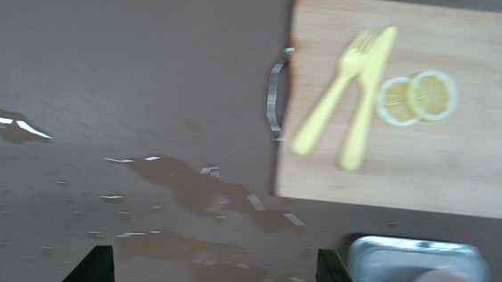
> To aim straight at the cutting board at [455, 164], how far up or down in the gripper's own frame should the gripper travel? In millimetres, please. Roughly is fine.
9 millimetres up
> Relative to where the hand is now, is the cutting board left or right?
right
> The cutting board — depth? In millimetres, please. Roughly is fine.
around 401 millimetres
